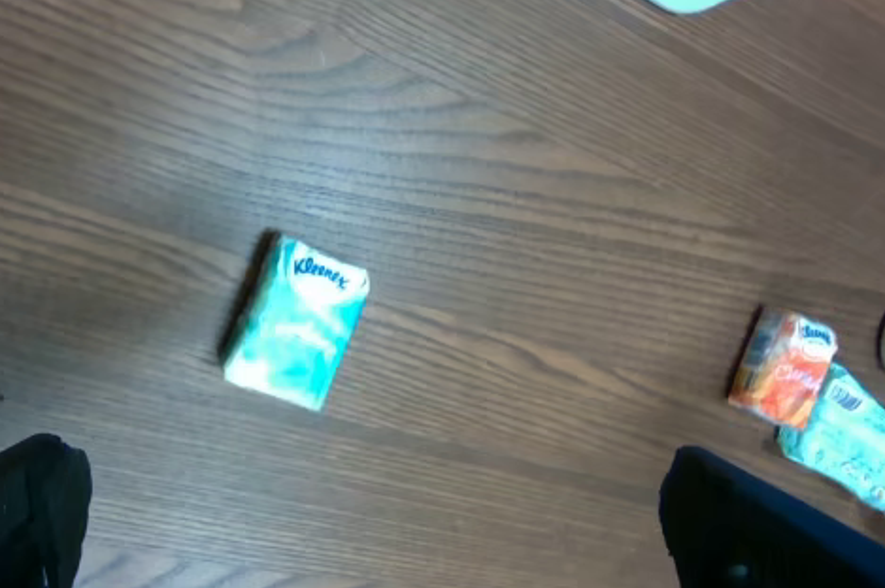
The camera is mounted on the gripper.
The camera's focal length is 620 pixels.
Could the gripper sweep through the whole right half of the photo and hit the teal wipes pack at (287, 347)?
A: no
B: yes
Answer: A
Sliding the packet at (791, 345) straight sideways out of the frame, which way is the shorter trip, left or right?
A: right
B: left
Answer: A
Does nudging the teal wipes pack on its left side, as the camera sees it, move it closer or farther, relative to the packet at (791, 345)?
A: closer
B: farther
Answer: A
